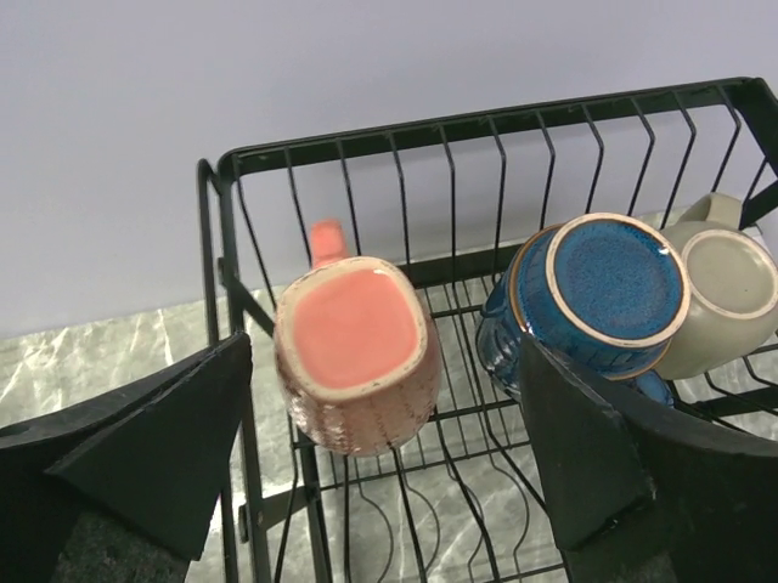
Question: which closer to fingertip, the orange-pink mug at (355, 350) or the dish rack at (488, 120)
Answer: the orange-pink mug

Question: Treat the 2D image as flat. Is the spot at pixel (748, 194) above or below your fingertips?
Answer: above

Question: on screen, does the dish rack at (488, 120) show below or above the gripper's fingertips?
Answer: above

